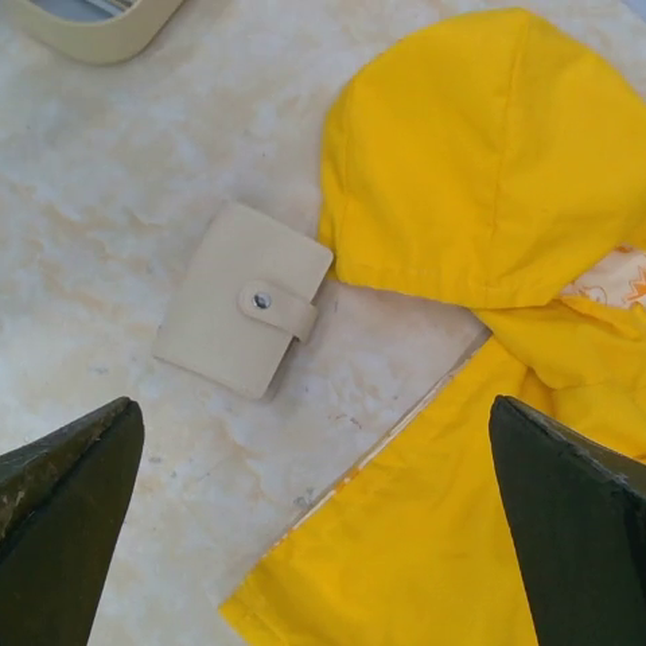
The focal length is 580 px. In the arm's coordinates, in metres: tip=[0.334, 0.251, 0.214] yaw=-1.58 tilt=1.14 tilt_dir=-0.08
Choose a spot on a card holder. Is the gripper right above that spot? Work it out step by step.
Card holder: at (241, 310)
Going straight down, the gripper lands at: (269, 452)
Gap right in the picture: about -0.020 m
Gap up in the picture: about 0.077 m
Picture right, in the arm's axes = (cos(yaw), sin(yaw)) = (cos(-1.58), sin(-1.58)) = (-0.009, -1.000)
Picture up, in the arm's axes = (-sin(yaw), cos(yaw)) = (1.000, -0.009)
Move = gap right * picture right + gap up * picture up = -0.020 * (-0.009, -1.000) + 0.077 * (1.000, -0.009) = (0.077, 0.019) m
New position = tip + move = (0.334, 0.251) + (0.077, 0.019) = (0.411, 0.270) m
Distance to move = sqrt(0.077^2 + 0.019^2) = 0.079 m
Lined up (within 0.02 m)? 0.079 >= 0.02, so no
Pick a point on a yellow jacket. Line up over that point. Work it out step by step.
Yellow jacket: at (508, 171)
Going straight down, the gripper lands at: (269, 452)
Gap right in the picture: about 0.125 m
Gap up in the picture: about 0.151 m
Picture right, in the arm's axes = (cos(yaw), sin(yaw)) = (cos(-1.58), sin(-1.58)) = (-0.009, -1.000)
Picture up, in the arm's axes = (-sin(yaw), cos(yaw)) = (1.000, -0.009)
Move = gap right * picture right + gap up * picture up = 0.125 * (-0.009, -1.000) + 0.151 * (1.000, -0.009) = (0.150, -0.126) m
New position = tip + move = (0.334, 0.251) + (0.150, -0.126) = (0.484, 0.125) m
Distance to move = sqrt(0.150^2 + (-0.126)^2) = 0.196 m
Lined up already (within 0.02 m)? 0.196 >= 0.02, so no
